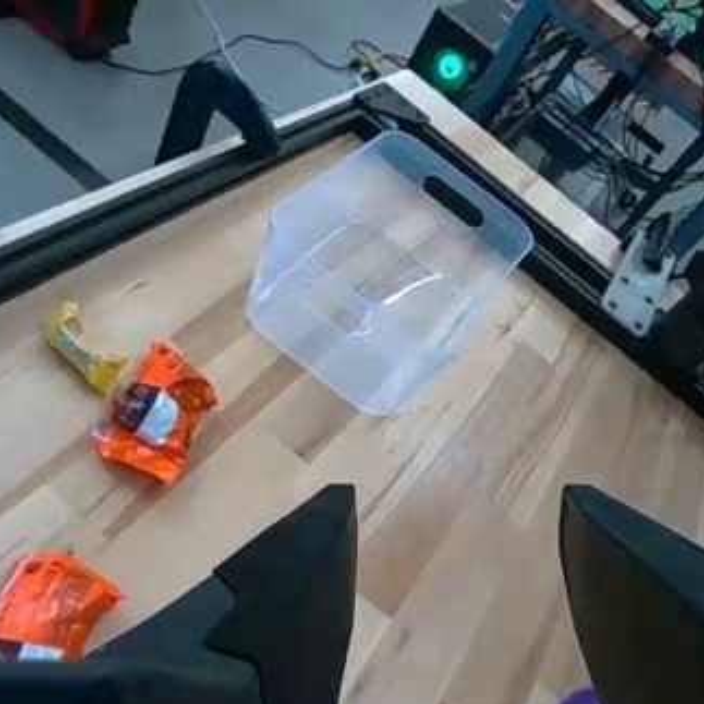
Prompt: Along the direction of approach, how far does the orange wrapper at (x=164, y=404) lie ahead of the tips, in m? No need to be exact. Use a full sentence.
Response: The gripper's remaining advance to be level with the orange wrapper at (x=164, y=404) is 0.24 metres.

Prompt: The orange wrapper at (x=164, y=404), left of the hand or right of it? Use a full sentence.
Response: Horizontally, the orange wrapper at (x=164, y=404) is offset from the gripper to the left.

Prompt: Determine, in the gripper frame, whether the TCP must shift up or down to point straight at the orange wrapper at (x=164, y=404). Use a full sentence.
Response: To aim directly at the orange wrapper at (x=164, y=404), the end effector must shift, in its own frame, down.

